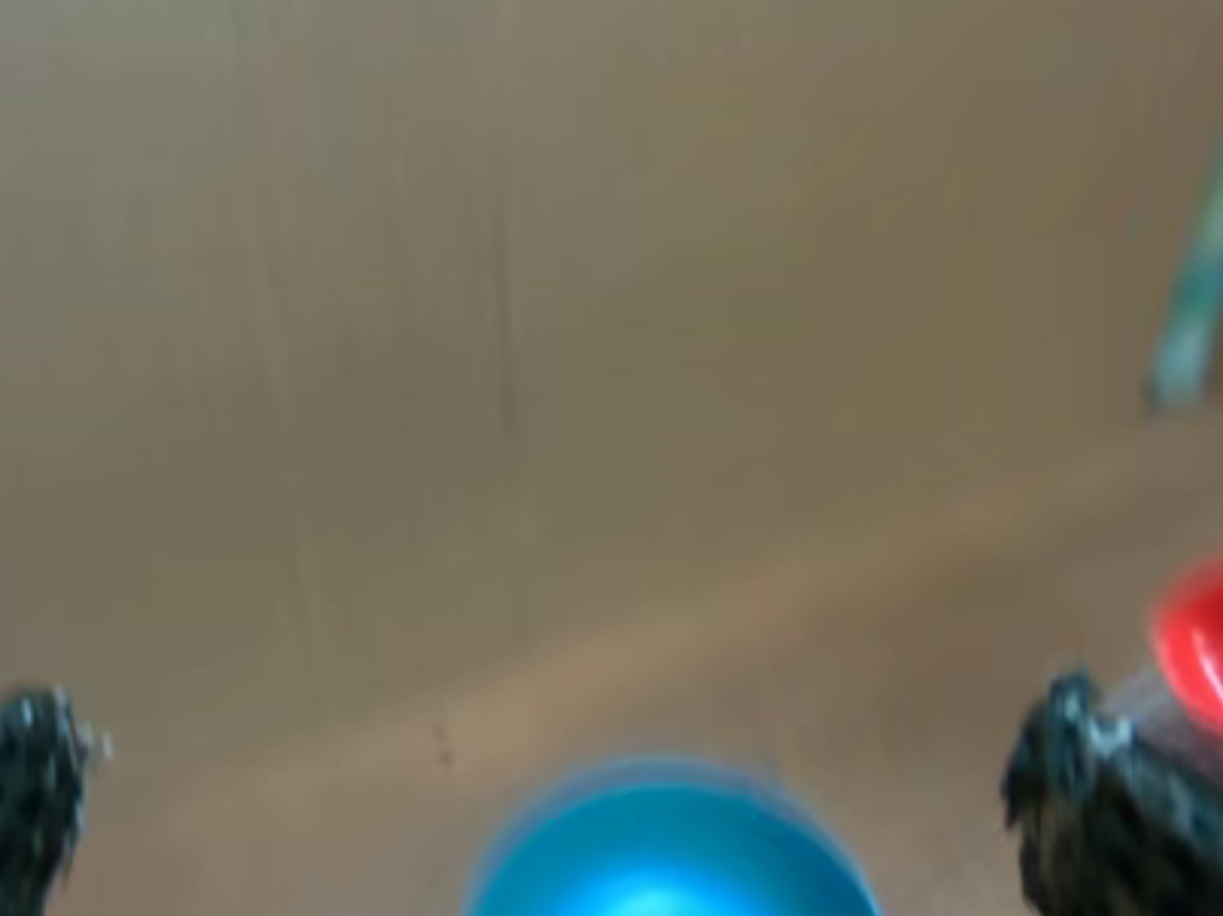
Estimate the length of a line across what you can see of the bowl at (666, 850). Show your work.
Physical size ≈ 15.3 cm
Edge pixels: (490, 849), (842, 849)
Apparent size = 842 - 490 = 352 px
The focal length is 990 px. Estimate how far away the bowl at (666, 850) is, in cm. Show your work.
Distance = focal length · physical size / apparent size = 990 · 15.3 / 352 = 43.0 cm
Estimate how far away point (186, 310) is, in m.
0.478
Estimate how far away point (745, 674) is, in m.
0.674
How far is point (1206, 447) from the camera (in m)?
0.917
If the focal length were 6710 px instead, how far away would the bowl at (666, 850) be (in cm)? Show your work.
Distance = focal length · physical size / apparent size = 6710 · 15.3 / 352 = 291.7 cm
